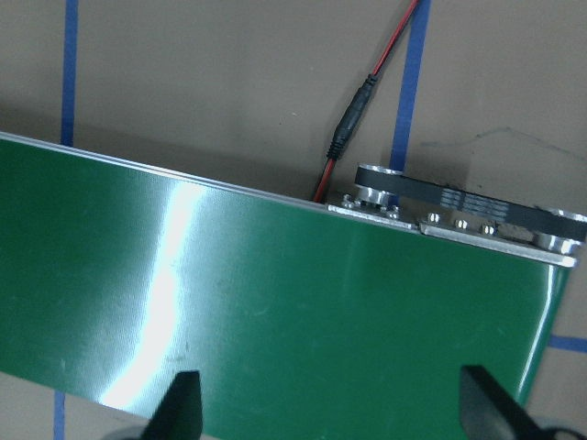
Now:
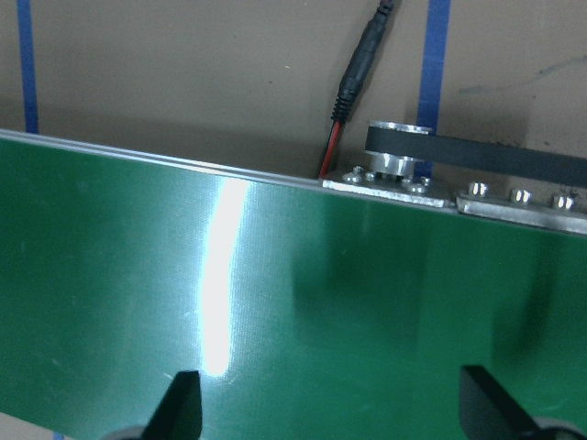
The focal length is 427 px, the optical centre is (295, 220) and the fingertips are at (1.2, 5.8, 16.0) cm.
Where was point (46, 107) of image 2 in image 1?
[82, 126]
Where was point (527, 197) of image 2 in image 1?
[466, 225]
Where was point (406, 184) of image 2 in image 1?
[384, 211]
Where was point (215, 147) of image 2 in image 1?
[230, 169]
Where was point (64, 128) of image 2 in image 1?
[97, 143]
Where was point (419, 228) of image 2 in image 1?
[391, 243]
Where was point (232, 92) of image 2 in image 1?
[248, 128]
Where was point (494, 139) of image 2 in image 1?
[444, 181]
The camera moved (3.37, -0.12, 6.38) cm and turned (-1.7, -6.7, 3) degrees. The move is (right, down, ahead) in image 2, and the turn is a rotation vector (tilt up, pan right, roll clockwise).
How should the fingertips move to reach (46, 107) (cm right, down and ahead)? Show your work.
Match in image 1: (82, 126)
Lens distortion: small
Without the rotation = (82, 126) rotated by (1.7, 6.7, -3) degrees = (135, 127)
Disparity in x = 135 - 46 = 89 px
Pixels from centre = 135 - 295 = -160 px
Depth = (focal length * move right - pixels from centre * move ahead) / disparity = (427 * 3.37 - (-160) * 6.38) / 89 = (1438.99 - (-1020.8)) / 89 = 2459.79 / 89 = 27.6 cm
Right of the camera = (x - centre x) * depth / focal length = (46 - 295) * 27.6 / 427 = -16.1 cm
Down from the camera = (y - centre y) * depth / focal length = (107 - 220) * 27.6 / 427 = -7.3 cm
From the fingertips = (right, down, depth) - fingertips = (-16.1, -7.3, 27.6) - (1.2, 5.8, 16.0) = (-17.3, -13.1, 11.6) cm
Would closing now pinch that exact spot? no
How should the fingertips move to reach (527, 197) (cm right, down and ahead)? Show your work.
Match in image 1: (466, 225)
Lens distortion: small
Without the rotation = (466, 225) rotated by (1.7, 6.7, -3) degrees = (527, 201)
Disparity in y = 201 - 197 = 4 px, too small to triangulate
Depth by eye ≈ 15.1 cm
Right of the camera = (x - centre x) * depth / focal length = (527 - 295) * 15.1 / 427 = 8.2 cm
Down from the camera = (y - centre y) * depth / focal length = (197 - 220) * 15.1 / 427 = -0.8 cm
From the fingertips = (right, down, depth) - fingertips = (8.2, -0.8, 15.1) - (1.2, 5.8, 16.0) = (7.0, -6.6, -0.9) cm
Would closing now pinch that exact spot? no
